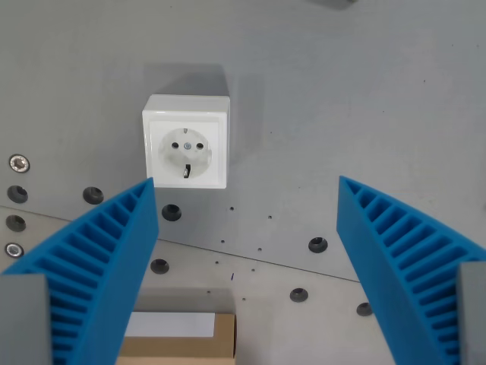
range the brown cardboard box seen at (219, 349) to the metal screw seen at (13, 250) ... 0.214 meters
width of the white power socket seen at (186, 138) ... 0.060 meters
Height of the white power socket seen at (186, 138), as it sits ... 0.047 meters
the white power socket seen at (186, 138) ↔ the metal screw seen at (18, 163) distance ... 0.156 meters
